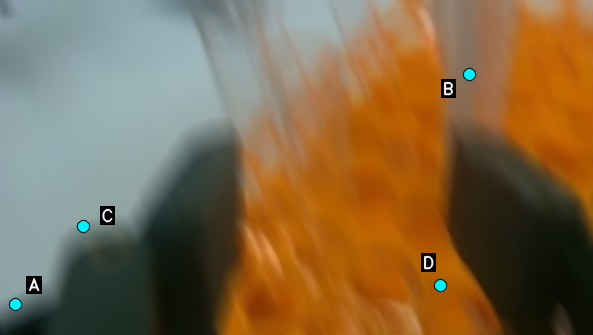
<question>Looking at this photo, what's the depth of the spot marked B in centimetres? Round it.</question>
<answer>12cm</answer>
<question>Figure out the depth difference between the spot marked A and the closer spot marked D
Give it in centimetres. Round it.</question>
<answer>9cm</answer>
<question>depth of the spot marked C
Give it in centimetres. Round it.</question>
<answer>24cm</answer>
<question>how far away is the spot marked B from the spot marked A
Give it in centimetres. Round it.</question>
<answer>22cm</answer>
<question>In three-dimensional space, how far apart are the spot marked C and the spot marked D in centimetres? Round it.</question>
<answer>19cm</answer>
